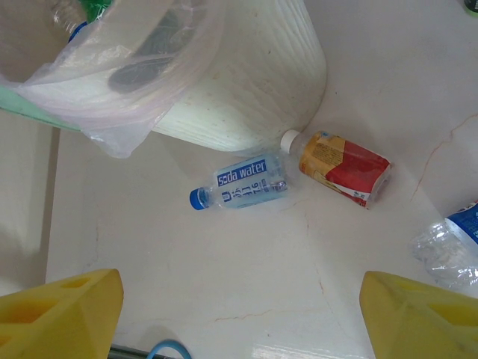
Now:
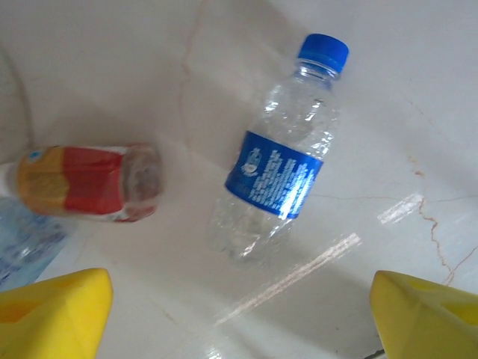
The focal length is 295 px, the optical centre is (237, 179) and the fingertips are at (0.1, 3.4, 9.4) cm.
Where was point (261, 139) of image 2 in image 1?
out of view
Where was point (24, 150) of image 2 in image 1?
[302, 128]
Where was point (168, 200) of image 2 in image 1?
[379, 208]
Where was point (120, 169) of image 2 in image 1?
[384, 170]
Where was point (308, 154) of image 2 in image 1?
out of view
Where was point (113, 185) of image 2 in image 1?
[374, 177]
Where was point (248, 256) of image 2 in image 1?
[436, 272]
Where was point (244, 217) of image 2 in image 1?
[450, 248]
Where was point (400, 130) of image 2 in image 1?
out of view
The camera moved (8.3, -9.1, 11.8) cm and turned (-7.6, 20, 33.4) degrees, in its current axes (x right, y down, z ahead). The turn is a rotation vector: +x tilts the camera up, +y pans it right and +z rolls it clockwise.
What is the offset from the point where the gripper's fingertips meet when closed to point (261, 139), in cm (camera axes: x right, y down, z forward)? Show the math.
In image 1: out of view, so can't triangulate
Depth by eye ≈ 17.6 cm
Right of the camera = (x - centre x) · depth / focal length = (261 - 237) · 17.6 / 295 = 1.4 cm
Down from the camera = (y - centre y) · depth / focal length = (139 - 179) · 17.6 / 295 = -2.4 cm
From the fingertips = (right, down, depth) - fingertips = (1.4, -2.4, 17.6) - (0.1, 3.4, 9.4) = (1.3, -5.8, 8.2) cm
Between the fingers? no
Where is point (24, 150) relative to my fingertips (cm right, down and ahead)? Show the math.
In image 1: (302, 128)
Lens distortion: small
Corrected for the turn = (302, 128) rotated by (7.6, -20, -33.4) degrees = (152, 89)
Disparity in x = 152 - 24 = 128 px
Pixels from centre = 152 - 237 = -85 px
Depth = (focal length · move right - pixels from centre · move ahead) / disparity = (295 · 8.3 - (-85) · 11.8) / 128 = (2448.5 - (-1003)) / 128 = 3451.5 / 128 = 27.0 cm
Right of the camera ≈ -19.8 cm
Down from the camera ≈ -2.7 cm
From the fingertips = (right, down, depth) - fingertips = (-19.8, -2.7, 27.0) - (0.1, 3.4, 9.4) = (-19.9, -6.1, 17.6) cm
Between the fingers? no
